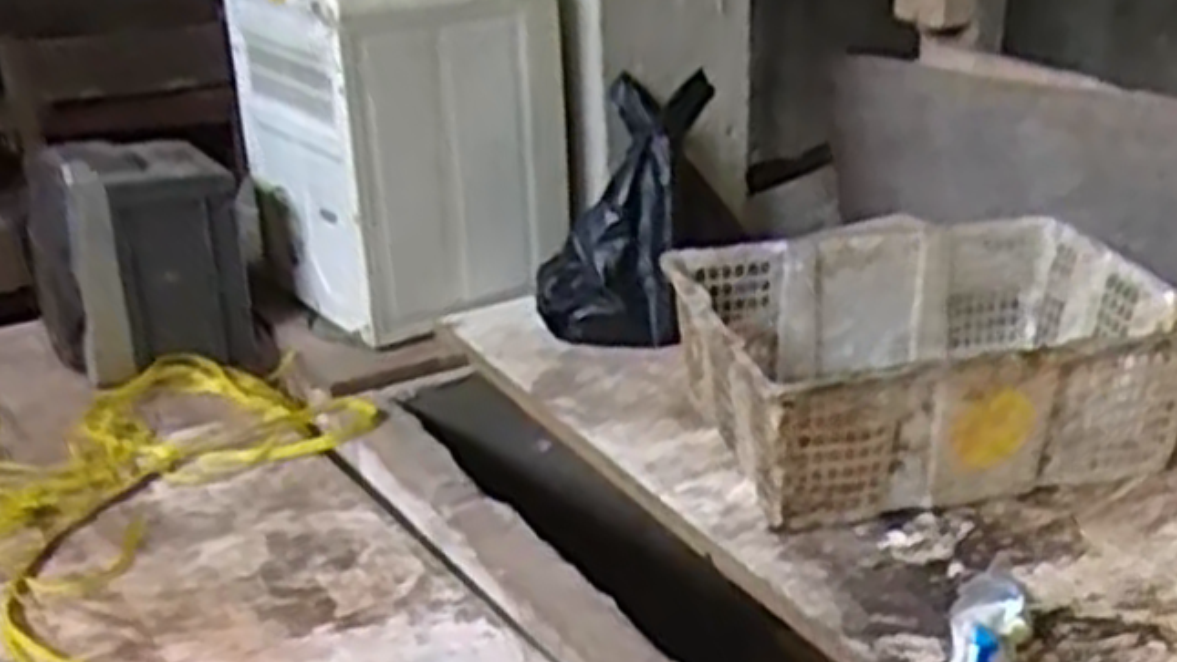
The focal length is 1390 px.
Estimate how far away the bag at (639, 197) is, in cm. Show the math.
Endpoints: (630, 73), (588, 345)
Actual span ≈ 33.2 cm
Span in pixels = √((630 - 588)² + (345 - 73)²) = 275 px
Depth = focal length · actual span / span in pixels = 1390 · 33.2 / 275 = 167.8 cm
